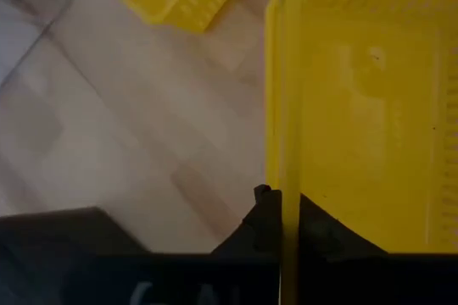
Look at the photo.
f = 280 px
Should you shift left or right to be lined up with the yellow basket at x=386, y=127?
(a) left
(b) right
b
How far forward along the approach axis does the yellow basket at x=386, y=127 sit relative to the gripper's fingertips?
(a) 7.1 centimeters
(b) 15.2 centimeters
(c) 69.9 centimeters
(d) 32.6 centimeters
a
